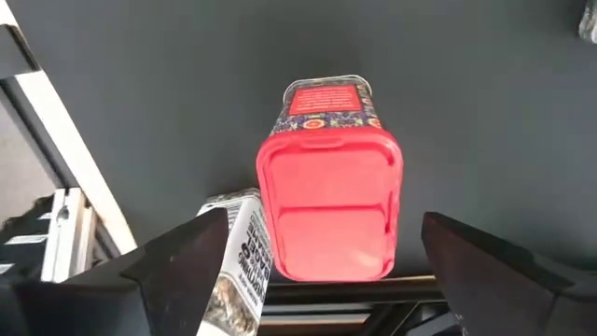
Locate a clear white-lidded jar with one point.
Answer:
(237, 271)

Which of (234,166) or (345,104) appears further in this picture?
(234,166)

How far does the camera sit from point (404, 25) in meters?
0.145

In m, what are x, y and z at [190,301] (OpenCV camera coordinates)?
(-0.029, 0.035, 0.081)

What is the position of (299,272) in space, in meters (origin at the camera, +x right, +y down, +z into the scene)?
(0.000, 0.040, 0.119)

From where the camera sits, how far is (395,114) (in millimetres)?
167

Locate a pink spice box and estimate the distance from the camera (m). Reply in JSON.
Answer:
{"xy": [328, 214], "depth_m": 0.104}

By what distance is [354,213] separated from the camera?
10.3cm

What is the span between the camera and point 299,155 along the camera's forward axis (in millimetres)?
96

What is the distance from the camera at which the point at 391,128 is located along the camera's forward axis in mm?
170

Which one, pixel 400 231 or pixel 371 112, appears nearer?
pixel 371 112

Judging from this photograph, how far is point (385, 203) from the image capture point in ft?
0.330

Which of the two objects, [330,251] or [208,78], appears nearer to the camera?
[330,251]

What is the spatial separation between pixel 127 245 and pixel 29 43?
14.7 cm

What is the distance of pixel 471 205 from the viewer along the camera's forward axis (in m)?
0.190

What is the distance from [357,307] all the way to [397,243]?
5.9 centimetres

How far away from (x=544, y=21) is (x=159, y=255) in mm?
184

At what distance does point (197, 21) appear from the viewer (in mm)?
152

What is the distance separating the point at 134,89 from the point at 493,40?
19.0 cm
